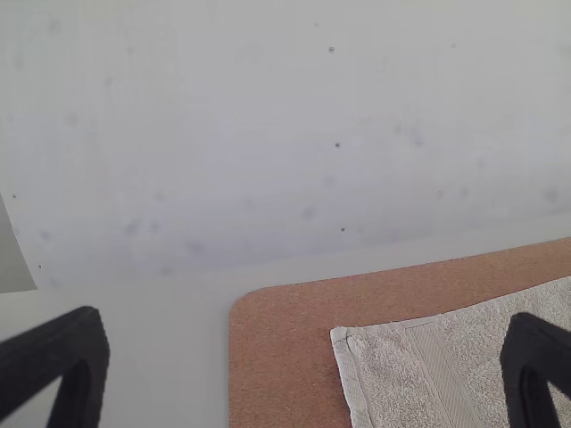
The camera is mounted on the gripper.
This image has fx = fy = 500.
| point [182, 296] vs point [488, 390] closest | point [488, 390] |
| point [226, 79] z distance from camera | 66.1 cm |
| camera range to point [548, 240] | 48.4 cm |
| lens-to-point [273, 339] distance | 40.3 cm |
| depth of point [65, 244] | 75.1 cm |
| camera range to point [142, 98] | 65.5 cm |
